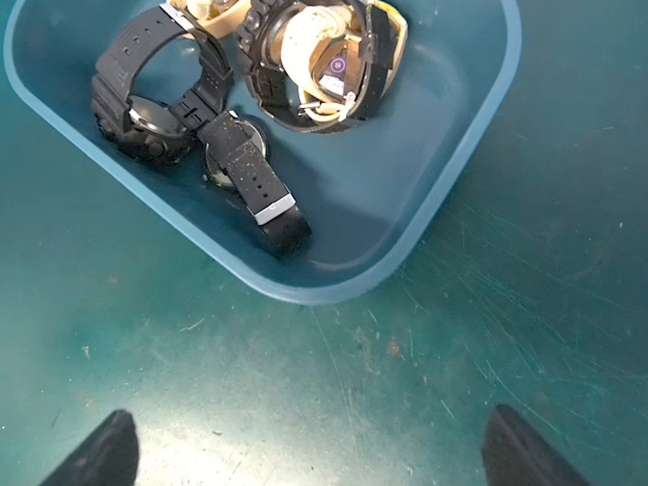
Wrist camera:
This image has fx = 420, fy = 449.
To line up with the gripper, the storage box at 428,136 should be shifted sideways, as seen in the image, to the left.
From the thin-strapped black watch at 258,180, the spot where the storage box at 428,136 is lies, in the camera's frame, 9.3 cm right, 2.3 cm up and 1.2 cm forward.
